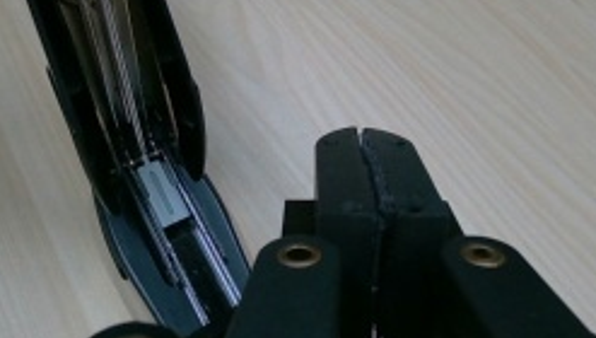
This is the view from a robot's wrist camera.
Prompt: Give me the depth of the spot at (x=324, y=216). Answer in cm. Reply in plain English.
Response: Depth: 8.0cm.

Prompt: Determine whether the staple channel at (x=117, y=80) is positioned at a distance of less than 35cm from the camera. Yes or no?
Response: Yes.

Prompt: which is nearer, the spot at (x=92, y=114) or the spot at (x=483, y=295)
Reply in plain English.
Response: Looks like the spot at (x=483, y=295).

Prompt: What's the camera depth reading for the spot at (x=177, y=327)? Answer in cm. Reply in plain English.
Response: Close to 21.6cm.

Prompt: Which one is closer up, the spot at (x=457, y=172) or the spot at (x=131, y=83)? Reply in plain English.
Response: It looks like the spot at (x=131, y=83) is nearer.

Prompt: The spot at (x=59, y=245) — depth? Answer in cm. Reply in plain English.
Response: The camera is 24.1cm from the spot at (x=59, y=245).

